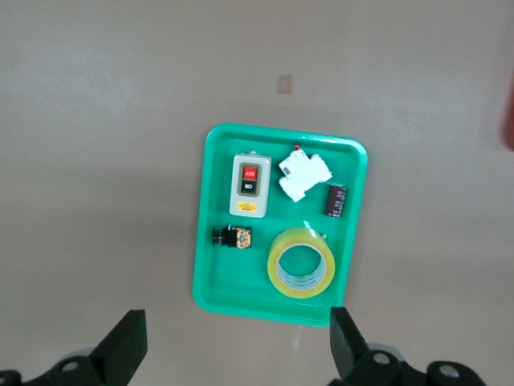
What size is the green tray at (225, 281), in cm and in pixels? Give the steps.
Physical size ≈ 33.6 cm
Opposite edges: (265, 319), (289, 130)
Apparent size = √((289 - 265)² + (319 - 130)²) = 191 px
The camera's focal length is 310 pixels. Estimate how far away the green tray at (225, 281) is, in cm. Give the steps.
Distance = focal length × physical size / apparent size = 310 × 33.6 / 191 = 54.5 cm
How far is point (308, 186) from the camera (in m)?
0.504
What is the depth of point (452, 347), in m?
0.576
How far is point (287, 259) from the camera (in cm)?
56.4
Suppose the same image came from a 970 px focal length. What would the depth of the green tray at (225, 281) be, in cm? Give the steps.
Distance = focal length × physical size / apparent size = 970 × 33.6 / 191 = 170.6 cm
